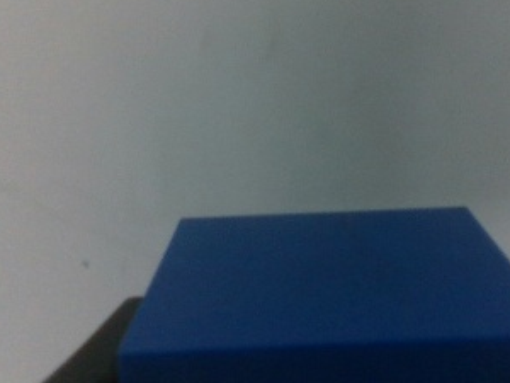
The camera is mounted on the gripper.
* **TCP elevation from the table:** 52 mm
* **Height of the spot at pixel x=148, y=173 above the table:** 0 mm
